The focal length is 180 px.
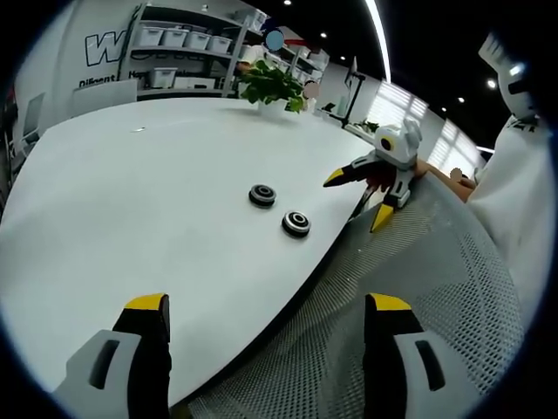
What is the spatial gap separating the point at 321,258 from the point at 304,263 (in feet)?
0.10

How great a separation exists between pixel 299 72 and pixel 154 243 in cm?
422.1

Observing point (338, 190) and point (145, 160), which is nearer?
point (145, 160)

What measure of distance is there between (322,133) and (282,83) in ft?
1.27

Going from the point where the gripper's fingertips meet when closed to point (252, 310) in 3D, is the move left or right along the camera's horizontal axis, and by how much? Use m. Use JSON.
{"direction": "left", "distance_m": 0.025}

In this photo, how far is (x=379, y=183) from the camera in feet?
1.05

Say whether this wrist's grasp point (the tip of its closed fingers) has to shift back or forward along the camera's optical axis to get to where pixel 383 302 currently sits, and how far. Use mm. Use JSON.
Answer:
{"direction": "back", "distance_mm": 33}

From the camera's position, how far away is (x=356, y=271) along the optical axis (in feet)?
0.72

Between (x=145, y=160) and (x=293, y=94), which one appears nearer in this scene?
(x=145, y=160)

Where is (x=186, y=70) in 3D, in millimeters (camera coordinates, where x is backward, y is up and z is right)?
(-1904, 2117, -1307)

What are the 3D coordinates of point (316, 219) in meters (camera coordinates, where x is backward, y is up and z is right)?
(-0.314, -0.012, 0.074)

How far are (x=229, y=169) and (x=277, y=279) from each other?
0.24m

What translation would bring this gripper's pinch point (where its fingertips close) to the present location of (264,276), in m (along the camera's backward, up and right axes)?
(-0.086, -0.014, -0.014)

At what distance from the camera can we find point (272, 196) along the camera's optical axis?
0.29 m

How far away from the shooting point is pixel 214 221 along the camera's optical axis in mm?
241

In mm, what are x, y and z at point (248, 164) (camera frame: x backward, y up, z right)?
(-396, 106, -55)

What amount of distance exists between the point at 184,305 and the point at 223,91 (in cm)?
279.7

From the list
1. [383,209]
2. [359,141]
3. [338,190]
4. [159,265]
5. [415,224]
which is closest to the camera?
[159,265]

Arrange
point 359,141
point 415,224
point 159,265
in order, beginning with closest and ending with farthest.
1. point 159,265
2. point 415,224
3. point 359,141

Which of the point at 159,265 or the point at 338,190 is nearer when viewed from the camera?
the point at 159,265

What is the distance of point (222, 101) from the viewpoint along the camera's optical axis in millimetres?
1014

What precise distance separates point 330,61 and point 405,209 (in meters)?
6.38

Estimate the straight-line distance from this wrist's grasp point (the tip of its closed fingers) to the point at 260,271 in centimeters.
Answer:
9.1

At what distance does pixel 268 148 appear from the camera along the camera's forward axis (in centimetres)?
50.9

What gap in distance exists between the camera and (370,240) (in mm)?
257

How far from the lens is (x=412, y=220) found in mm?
215

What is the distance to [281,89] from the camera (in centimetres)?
74.6
